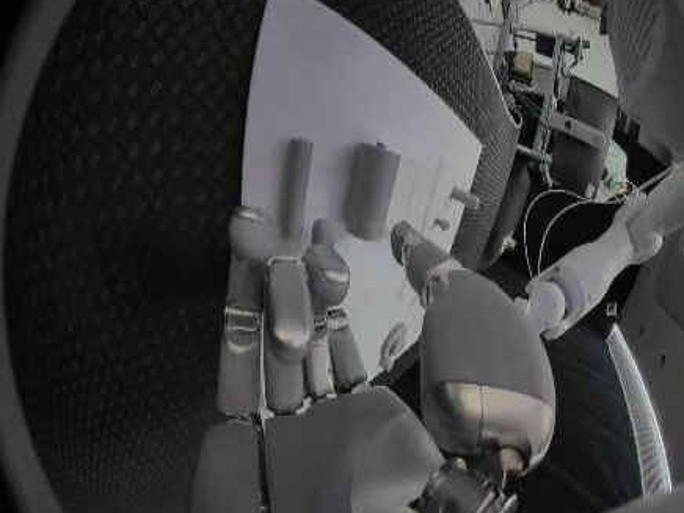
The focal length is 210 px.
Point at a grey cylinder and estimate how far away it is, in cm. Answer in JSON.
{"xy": [375, 167], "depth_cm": 15.0}
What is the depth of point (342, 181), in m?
0.16
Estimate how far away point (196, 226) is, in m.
0.10
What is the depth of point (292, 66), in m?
0.10
